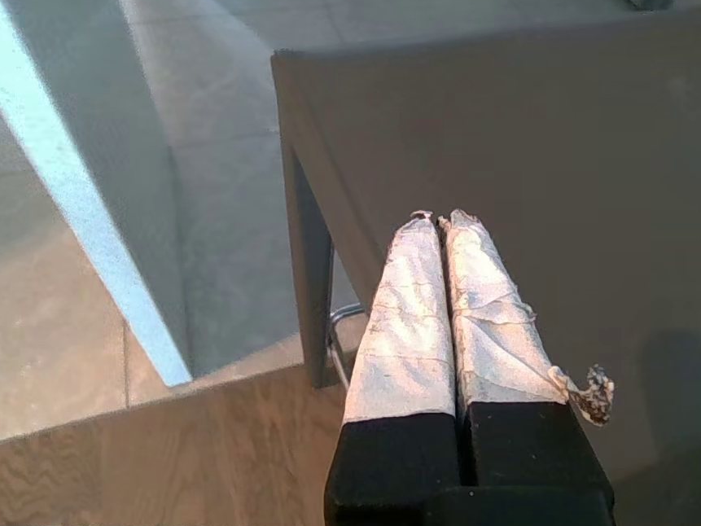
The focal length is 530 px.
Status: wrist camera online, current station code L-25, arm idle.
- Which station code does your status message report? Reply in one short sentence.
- The station code is L-25.
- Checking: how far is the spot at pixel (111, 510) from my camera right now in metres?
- about 0.767 m
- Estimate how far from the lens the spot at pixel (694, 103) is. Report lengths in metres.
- about 0.373 m
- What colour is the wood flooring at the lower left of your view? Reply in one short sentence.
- The wood flooring is brown.
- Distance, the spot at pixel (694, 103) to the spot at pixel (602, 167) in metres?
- about 0.117 m
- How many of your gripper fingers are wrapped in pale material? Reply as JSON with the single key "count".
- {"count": 2}
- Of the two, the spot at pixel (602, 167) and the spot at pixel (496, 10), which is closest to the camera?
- the spot at pixel (602, 167)
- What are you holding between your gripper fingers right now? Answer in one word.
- Nothing
